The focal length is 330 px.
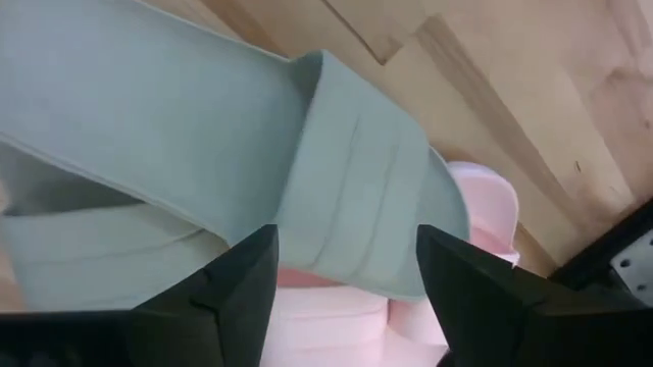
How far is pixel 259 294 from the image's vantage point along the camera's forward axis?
0.080 metres

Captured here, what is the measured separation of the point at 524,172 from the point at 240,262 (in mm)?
255

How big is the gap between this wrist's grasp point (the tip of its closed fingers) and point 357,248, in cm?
7.3

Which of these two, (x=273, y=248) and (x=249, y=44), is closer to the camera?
(x=273, y=248)

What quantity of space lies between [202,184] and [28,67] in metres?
0.096

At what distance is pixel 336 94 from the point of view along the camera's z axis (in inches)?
6.49

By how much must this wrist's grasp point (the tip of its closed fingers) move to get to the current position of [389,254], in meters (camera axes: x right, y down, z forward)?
(0.027, 0.023, 0.086)

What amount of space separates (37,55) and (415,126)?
19.9 centimetres

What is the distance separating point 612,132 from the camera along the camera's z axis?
25.6 centimetres

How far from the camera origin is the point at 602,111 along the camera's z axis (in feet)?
0.804

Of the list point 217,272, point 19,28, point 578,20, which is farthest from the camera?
point 578,20

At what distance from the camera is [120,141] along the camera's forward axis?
0.175 metres

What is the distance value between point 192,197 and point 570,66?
10.26 inches

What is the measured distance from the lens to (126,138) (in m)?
0.176

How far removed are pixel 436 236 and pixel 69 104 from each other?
18.6 centimetres

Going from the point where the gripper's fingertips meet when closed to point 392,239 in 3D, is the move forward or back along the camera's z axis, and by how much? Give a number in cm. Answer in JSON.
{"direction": "forward", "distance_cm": 8.6}

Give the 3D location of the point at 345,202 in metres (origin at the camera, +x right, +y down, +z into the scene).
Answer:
(0.010, 0.009, 0.171)

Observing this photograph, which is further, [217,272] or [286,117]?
[286,117]

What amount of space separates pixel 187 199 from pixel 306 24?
0.389ft

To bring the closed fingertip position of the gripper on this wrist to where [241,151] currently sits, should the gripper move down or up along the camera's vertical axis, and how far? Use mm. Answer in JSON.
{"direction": "up", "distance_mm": 37}

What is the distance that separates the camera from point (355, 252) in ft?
0.589

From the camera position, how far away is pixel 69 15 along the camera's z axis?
0.506 feet

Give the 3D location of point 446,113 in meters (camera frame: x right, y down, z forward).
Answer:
(0.081, -0.047, 0.220)

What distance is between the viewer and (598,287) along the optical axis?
0.291 m

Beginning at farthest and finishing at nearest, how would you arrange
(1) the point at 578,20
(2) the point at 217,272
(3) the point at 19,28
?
(1) the point at 578,20 > (3) the point at 19,28 > (2) the point at 217,272

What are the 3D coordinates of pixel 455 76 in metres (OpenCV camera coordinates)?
(0.083, -0.068, 0.210)

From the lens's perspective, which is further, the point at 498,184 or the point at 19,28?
the point at 498,184
